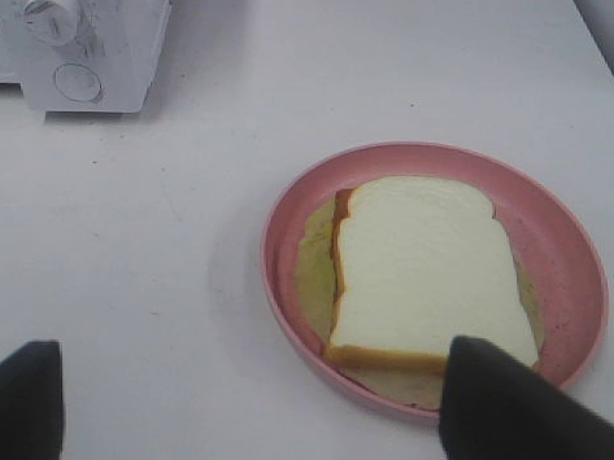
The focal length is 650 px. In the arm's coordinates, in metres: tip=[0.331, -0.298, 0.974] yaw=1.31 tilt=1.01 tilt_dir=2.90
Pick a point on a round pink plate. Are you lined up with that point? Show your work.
Round pink plate: pixel (560, 254)
Going straight down, the gripper lands: below the image
Error right in the image ≈ 0.196 m
Error up in the image ≈ 0.183 m
Image right, in the arm's axes = (cos(yaw), sin(yaw)) = (cos(1.31), sin(1.31)) = (0.258, 0.966)
Image up, in the arm's axes = (-sin(yaw), cos(yaw)) = (-0.966, 0.258)
Move = error right × image right + error up × image up = 0.196 × (0.258, 0.966) + 0.183 × (-0.966, 0.258) = (-0.126, 0.237) m
New position = tip + move = (0.331, -0.298) + (-0.126, 0.237) = (0.205, -0.061) m
Length of the move = √((-0.126)² + 0.237²) = 0.268 m
Lined up (within 0.02 m)? 0.268 ≥ 0.02, so no
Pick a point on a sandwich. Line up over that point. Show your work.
Sandwich: pixel (421, 268)
Going straight down, the gripper lands: below the image
Error right in the image ≈ 0.095 m
Error up in the image ≈ 0.151 m
Image right, in the arm's axes = (cos(yaw), sin(yaw)) = (cos(1.31), sin(1.31)) = (0.258, 0.966)
Image up, in the arm's axes = (-sin(yaw), cos(yaw)) = (-0.966, 0.258)
Move = error right × image right + error up × image up = 0.095 × (0.258, 0.966) + 0.151 × (-0.966, 0.258) = (-0.121, 0.131) m
New position = tip + move = (0.331, -0.298) + (-0.121, 0.131) = (0.210, -0.167) m
Length of the move = √((-0.121)² + 0.131²) = 0.178 m
Lined up before moving (within 0.02 m)? 0.178 ≥ 0.02, so no
